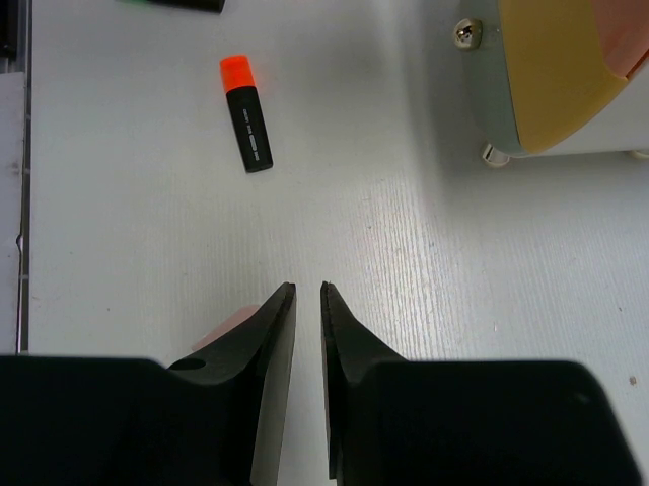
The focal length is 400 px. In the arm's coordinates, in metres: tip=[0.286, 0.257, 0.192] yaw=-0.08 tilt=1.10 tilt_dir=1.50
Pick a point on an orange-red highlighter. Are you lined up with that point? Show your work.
Orange-red highlighter: at (239, 88)
Spot straight below the gripper: (318, 314)
Gap right in the image ≈ -0.070 m
Gap up in the image ≈ 0.190 m
Image right, in the arm's axes = (cos(yaw), sin(yaw)) = (cos(-0.08), sin(-0.08)) = (0.997, -0.080)
Image up, in the arm's axes = (-sin(yaw), cos(yaw)) = (0.080, 0.997)
Move = gap right × image right + gap up × image up = -0.070 × (0.997, -0.080) + 0.190 × (0.080, 0.997) = (-0.055, 0.195) m
New position = tip + move = (0.286, 0.257) + (-0.055, 0.195) = (0.231, 0.452) m
Length of the move = √((-0.055)² + 0.195²) = 0.203 m
Lined up (within 0.02 m)? 0.203 ≥ 0.02, so no
